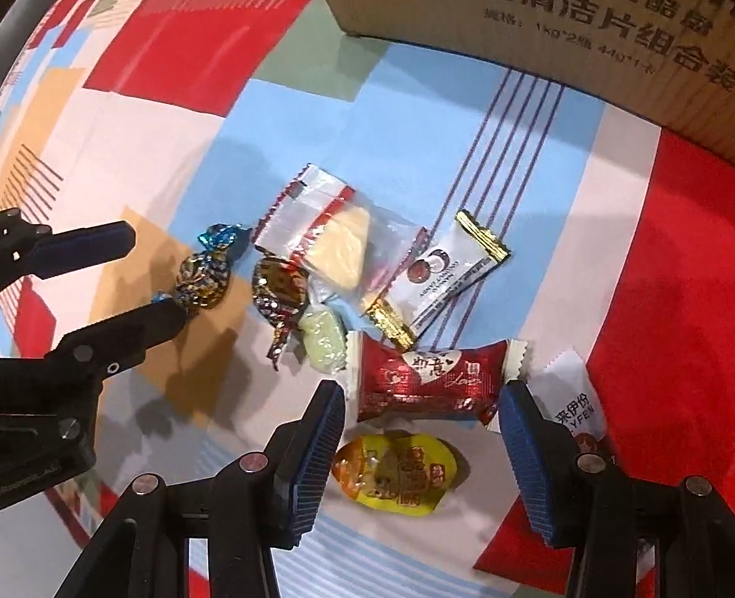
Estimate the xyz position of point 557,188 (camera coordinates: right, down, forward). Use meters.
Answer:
(0.078, -0.046, 0.141)

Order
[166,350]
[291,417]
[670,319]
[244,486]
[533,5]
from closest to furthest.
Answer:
[244,486]
[533,5]
[670,319]
[291,417]
[166,350]

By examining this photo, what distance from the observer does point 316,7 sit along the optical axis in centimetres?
18.7

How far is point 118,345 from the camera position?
0.11 m

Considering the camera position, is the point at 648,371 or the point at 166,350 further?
the point at 166,350

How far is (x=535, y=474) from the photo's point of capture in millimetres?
75

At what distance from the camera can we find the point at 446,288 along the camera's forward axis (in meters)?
0.14

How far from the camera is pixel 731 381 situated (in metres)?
0.11

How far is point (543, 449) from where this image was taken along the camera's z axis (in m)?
0.08

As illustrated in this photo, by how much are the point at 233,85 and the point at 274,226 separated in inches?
4.34

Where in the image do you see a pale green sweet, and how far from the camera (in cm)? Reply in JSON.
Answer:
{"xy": [326, 342], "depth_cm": 15.2}

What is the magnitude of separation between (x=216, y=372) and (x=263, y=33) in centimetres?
20.2

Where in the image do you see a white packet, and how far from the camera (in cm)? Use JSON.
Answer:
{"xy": [573, 405], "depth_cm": 12.5}

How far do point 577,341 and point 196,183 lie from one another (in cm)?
20.4

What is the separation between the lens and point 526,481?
81 mm

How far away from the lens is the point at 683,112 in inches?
4.22

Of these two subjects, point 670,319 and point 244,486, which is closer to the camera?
point 244,486

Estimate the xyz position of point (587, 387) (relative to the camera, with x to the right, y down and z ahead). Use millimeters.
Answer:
(82, 35, 126)

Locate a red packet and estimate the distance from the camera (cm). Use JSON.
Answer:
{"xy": [432, 383], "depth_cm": 13.1}

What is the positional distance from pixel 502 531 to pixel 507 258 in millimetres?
116

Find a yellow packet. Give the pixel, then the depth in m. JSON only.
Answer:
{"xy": [395, 471], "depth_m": 0.133}
